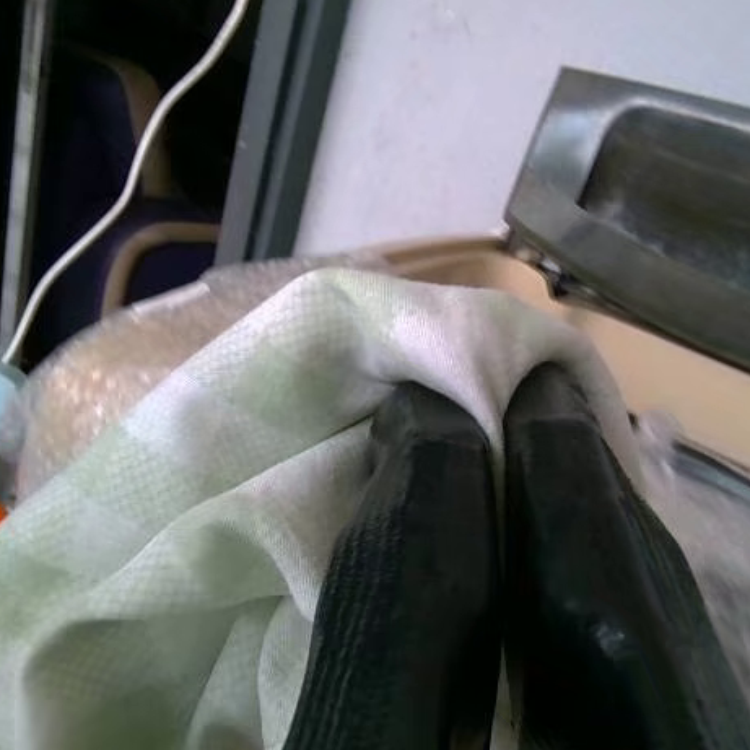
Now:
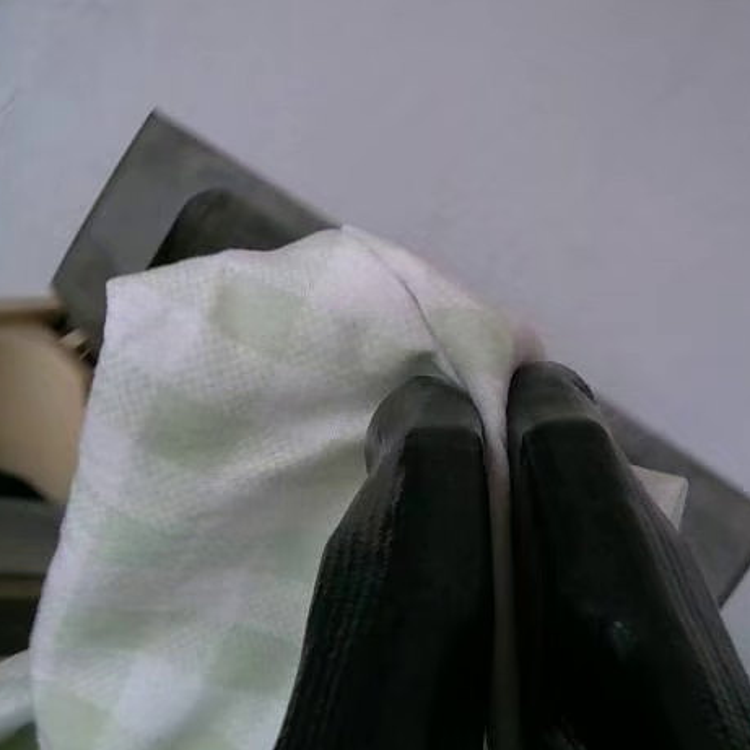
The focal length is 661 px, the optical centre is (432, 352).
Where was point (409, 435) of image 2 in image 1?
on the gripper
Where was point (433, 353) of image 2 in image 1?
moved
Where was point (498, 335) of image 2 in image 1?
moved
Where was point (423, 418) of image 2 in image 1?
on the gripper
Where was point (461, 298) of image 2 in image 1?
moved
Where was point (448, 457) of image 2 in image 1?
on the gripper
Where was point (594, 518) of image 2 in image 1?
on the gripper
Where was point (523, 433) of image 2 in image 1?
on the gripper
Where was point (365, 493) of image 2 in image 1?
on the gripper
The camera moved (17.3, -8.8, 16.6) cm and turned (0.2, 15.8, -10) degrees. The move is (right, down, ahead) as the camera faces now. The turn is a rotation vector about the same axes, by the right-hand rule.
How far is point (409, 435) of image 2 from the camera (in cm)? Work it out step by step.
In image 1: it moves with the camera, so can't triangulate
Estimated depth ≈ 7.3 cm
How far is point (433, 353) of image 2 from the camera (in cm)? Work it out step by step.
In image 1: it moved, so can't triangulate
Estimated depth ≈ 8.9 cm
